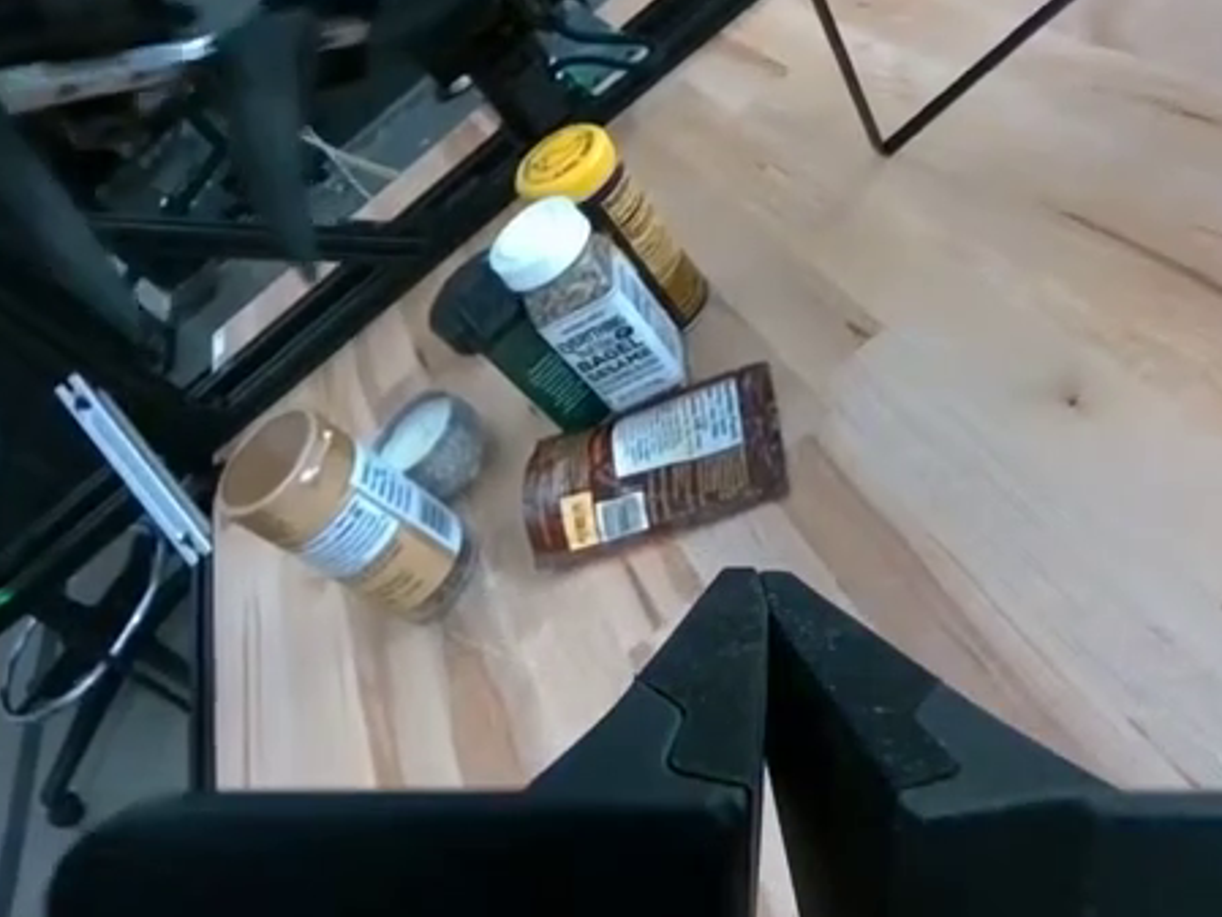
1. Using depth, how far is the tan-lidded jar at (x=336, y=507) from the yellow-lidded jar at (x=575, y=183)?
Roughly 17.6 centimetres
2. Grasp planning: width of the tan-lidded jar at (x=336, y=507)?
Roughly 5.8 centimetres
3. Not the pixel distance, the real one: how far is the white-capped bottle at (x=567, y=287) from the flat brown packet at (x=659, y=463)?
Roughly 8.9 centimetres
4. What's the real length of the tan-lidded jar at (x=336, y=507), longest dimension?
Roughly 12.4 centimetres
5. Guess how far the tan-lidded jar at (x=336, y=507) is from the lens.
Roughly 37.8 centimetres
